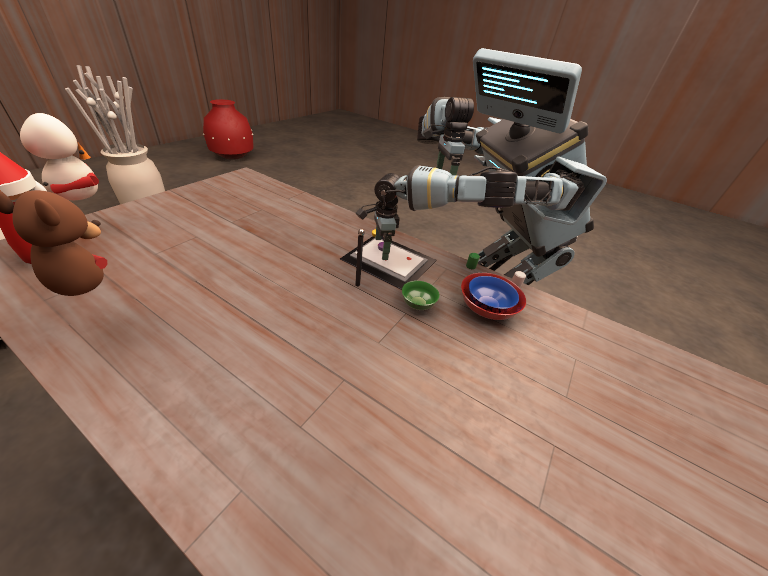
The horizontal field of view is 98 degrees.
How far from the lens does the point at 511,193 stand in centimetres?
87.3

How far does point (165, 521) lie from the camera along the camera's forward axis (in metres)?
0.53

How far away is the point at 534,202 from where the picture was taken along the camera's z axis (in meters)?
0.95

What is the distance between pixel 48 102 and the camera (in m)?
2.95

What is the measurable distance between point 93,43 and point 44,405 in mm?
3406

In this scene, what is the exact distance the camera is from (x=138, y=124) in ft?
11.74

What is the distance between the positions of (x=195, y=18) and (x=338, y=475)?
4.87 metres

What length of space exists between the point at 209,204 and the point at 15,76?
121.67 inches

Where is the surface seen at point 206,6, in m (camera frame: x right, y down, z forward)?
(-1.956, -3.101, 3.644)

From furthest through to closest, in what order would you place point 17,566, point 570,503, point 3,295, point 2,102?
point 2,102 > point 17,566 > point 3,295 > point 570,503

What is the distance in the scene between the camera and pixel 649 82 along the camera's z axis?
3.69 metres

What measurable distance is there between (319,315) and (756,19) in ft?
16.39

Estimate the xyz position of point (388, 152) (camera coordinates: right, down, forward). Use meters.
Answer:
(0.060, -1.815, 4.432)

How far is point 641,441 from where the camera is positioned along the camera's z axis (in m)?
0.71

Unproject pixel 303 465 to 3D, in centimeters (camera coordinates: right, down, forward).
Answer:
(-14.8, 32.7, 61.0)

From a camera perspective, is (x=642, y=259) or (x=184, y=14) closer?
(x=642, y=259)

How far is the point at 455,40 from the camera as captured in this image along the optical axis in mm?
4516

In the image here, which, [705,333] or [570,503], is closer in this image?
[570,503]

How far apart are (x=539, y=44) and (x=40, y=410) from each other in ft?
18.13

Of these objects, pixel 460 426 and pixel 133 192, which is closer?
pixel 460 426

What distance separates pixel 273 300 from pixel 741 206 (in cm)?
531.9

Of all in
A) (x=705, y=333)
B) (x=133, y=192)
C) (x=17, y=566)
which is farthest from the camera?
(x=133, y=192)

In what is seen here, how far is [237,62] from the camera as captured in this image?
417.3 centimetres
